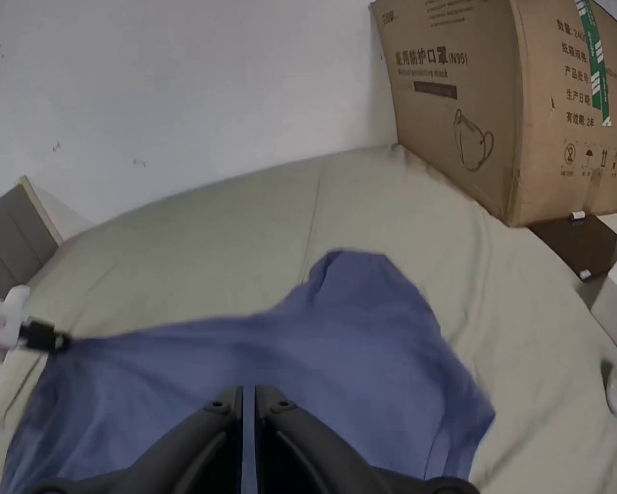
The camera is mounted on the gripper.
distance from camera to the surface at (249,369)? 284 mm
Is the surface at (430,455) nearer to the point the photo was taken from than the surface at (264,145)? Yep
What margin of depth does the surface at (123,143) have over the surface at (174,409)? 561 mm
Estimate how far from the lens the surface at (121,271) is. 532 mm
Estimate the distance between the camera and the surface at (117,265). 560 mm
